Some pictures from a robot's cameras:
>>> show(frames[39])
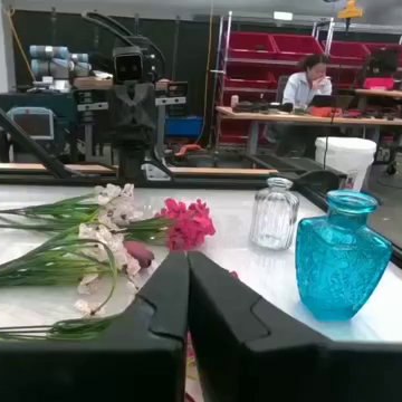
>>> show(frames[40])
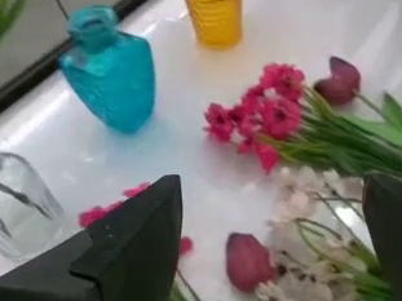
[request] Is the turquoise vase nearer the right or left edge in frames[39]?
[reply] right
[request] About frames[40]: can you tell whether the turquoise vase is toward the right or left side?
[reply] left
